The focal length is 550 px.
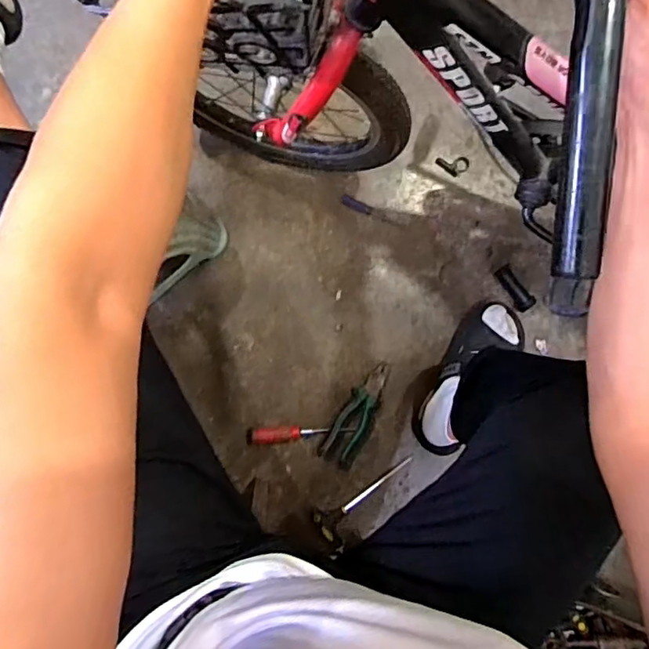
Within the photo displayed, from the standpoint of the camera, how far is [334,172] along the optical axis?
3.094ft

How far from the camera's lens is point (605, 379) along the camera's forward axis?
39.9 cm

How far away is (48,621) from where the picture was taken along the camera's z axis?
0.654 feet

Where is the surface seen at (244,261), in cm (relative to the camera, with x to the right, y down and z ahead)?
(-13.8, -11.0, 94.8)

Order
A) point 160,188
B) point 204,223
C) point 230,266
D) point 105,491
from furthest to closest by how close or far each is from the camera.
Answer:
point 230,266 > point 204,223 > point 160,188 > point 105,491

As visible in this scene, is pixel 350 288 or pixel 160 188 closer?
pixel 160 188

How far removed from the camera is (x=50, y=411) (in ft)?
0.78

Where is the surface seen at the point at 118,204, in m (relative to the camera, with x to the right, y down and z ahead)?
(-0.108, -0.063, 0.287)

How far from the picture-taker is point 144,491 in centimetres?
59.3

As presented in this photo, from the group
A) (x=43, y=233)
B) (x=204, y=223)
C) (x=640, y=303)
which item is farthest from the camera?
(x=204, y=223)

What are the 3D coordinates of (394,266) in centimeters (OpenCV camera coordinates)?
(12.3, -10.3, 95.9)

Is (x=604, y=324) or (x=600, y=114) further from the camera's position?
(x=604, y=324)

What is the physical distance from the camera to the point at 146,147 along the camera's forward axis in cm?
29.4

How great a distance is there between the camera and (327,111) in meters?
0.81

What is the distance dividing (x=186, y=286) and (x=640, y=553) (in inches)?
30.30

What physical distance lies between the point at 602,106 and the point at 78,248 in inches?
10.05

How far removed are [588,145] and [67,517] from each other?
27.3 centimetres

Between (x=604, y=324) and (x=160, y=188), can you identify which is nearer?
(x=160, y=188)

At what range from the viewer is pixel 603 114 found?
24.2cm

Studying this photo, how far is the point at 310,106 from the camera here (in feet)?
1.98

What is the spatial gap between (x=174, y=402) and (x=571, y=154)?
543mm

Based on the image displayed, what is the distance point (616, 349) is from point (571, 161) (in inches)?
7.66

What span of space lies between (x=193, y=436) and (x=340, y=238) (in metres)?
0.45
